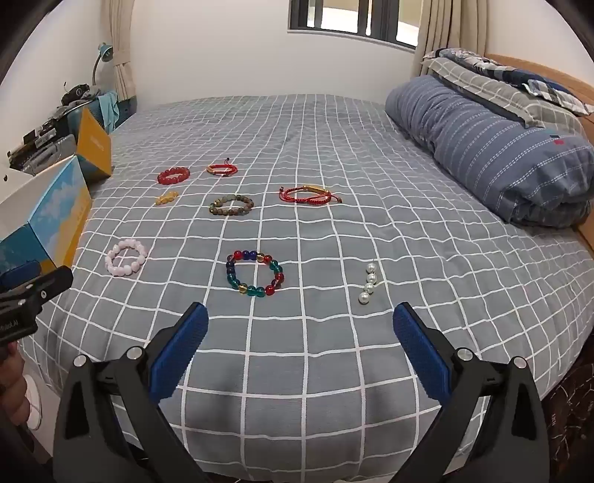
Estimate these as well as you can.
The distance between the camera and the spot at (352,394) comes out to 15.2cm.
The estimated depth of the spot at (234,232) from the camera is 28.9cm.
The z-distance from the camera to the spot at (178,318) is 19.0cm.
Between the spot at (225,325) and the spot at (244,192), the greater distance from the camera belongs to the spot at (244,192).
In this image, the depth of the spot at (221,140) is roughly 62.3cm.
